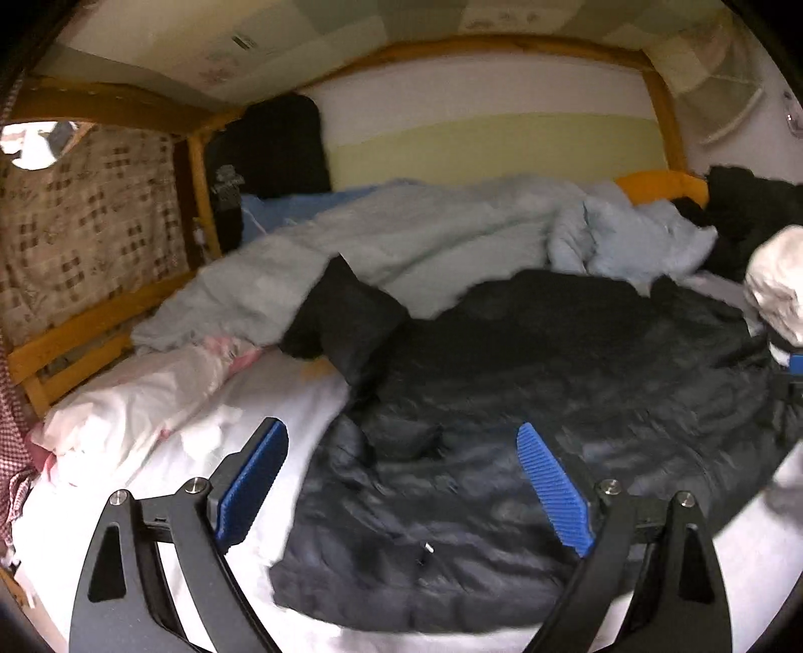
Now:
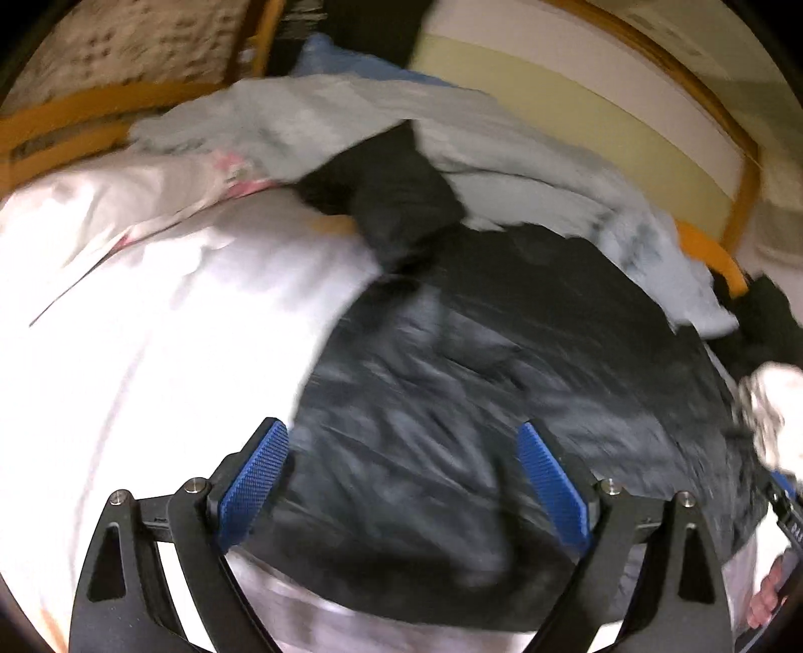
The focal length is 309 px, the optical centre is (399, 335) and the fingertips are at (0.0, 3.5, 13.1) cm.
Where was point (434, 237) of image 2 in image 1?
[383, 350]
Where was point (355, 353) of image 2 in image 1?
[326, 471]
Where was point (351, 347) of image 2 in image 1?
[325, 465]
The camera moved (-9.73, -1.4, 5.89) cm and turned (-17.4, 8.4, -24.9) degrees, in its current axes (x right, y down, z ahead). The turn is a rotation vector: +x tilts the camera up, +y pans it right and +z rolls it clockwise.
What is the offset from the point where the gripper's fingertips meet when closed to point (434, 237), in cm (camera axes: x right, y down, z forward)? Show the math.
Match in image 1: (383, 350)
Lens distortion: small
Without the rotation = (383, 350) rotated by (17.4, -8.4, 24.9) degrees = (352, 238)
Shift in x = 352 − 434 = -82 px
Pixels from centre = 352 − 399 = -47 px
Depth = (focal length × move right − pixels from centre × move ahead) / shift = (309 × (-9.73) − (-47) × 5.89) / (-82) = (-3006.57 − (-276.83)) / (-82) = -2729.74 / (-82) = 33.3 cm
Right of the camera ≈ 3.9 cm
Down from the camera ≈ -11.0 cm
From the fingertips = (right, down, depth) − fingertips = (3.9, -11.0, 33.3) − (0.0, 3.5, 13.1) = (3.9, -14.5, 20.2) cm
Is that point where the fingertips would close? no
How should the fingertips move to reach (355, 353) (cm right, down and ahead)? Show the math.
Match in image 1: (326, 471)
Lens distortion: too large to triangulate
Estimated depth ≈ 19.1 cm
Right of the camera = (x − centre x) × depth / focal length = (355 − 399) × 19.1 / 309 = -2.7 cm
Down from the camera = (y − centre y) × depth / focal length = (353 − 335) × 19.1 / 309 = 1.1 cm
From the fingertips = (right, down, depth) − fingertips = (-2.7, 1.1, 19.1) − (0.0, 3.5, 13.1) = (-2.7, -2.4, 6.0) cm
Is that point where the fingertips would close? no
